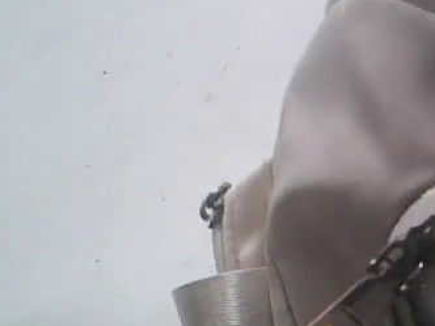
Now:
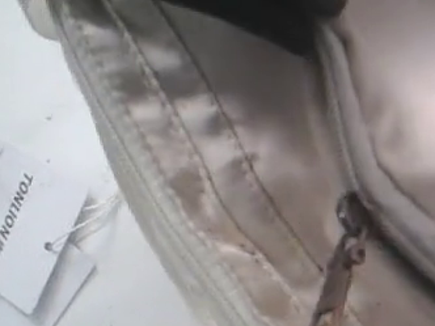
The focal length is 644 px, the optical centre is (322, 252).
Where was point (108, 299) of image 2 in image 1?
out of view
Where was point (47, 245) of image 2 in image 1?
out of view
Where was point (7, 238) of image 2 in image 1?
out of view
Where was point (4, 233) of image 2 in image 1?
out of view
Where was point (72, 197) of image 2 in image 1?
out of view
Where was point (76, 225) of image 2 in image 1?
out of view
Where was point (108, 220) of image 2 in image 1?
out of view
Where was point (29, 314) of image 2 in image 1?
out of view
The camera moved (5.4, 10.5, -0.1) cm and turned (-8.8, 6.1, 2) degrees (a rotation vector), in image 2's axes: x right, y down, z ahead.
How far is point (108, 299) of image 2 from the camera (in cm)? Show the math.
Match in image 1: out of view, so can't triangulate
Depth ≈ 30.5 cm
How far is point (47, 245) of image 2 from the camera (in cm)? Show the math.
Match in image 1: out of view, so can't triangulate
Depth ≈ 31.4 cm
